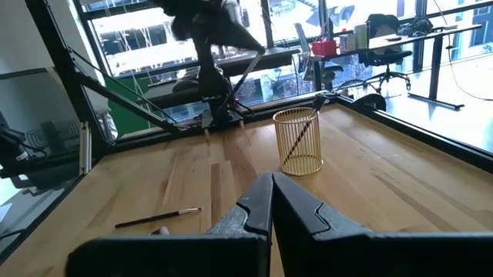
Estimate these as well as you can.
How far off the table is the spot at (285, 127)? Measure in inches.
It's 3.5 in up.
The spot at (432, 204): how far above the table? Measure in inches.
Its height is 0.0 in.
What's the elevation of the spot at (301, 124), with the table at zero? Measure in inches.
Its height is 3.7 in.
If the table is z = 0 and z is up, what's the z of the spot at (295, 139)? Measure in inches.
Its height is 2.7 in.
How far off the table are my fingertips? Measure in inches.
The tips are 7.2 in up.
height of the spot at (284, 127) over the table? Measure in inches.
Its height is 3.5 in.
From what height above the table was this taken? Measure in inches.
The camera is at 9.7 in.
